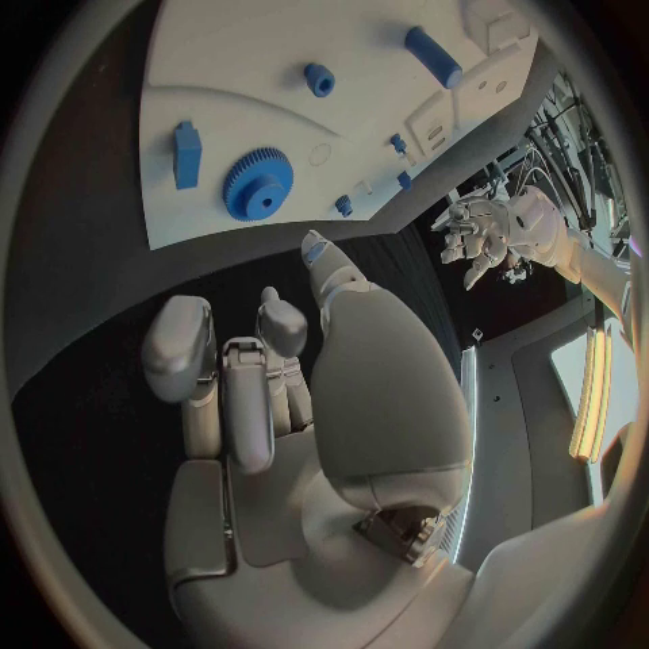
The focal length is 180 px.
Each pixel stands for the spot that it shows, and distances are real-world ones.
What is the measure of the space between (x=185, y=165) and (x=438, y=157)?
38.2cm

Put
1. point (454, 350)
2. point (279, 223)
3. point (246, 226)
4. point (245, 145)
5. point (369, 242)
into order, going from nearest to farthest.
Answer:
point (245, 145)
point (246, 226)
point (279, 223)
point (369, 242)
point (454, 350)

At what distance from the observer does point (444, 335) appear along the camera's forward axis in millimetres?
1871

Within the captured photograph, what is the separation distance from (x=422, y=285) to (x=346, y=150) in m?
1.972

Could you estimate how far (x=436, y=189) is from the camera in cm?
41.3

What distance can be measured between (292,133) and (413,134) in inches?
6.35

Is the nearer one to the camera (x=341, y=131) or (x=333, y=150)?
(x=341, y=131)

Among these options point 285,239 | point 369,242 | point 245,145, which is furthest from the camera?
point 369,242

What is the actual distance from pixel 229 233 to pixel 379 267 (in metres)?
1.169

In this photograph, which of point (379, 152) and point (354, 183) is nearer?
point (379, 152)

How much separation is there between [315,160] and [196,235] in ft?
0.412

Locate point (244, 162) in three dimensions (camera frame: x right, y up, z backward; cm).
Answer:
(-5.3, 9.1, -10.3)

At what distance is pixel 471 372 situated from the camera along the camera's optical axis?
201.5 centimetres

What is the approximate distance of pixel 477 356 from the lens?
6.993 ft

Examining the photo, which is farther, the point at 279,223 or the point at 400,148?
the point at 279,223

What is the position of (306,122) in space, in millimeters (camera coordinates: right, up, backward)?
(-9, 119, -102)

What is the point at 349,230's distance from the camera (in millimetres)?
399

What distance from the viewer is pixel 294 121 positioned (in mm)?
97

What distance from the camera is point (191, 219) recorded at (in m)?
0.121

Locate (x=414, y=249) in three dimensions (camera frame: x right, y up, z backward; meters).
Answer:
(1.158, 0.730, -1.969)

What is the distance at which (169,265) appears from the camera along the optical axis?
15.2cm

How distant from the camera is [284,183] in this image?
133 millimetres

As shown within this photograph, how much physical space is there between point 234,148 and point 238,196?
31 mm
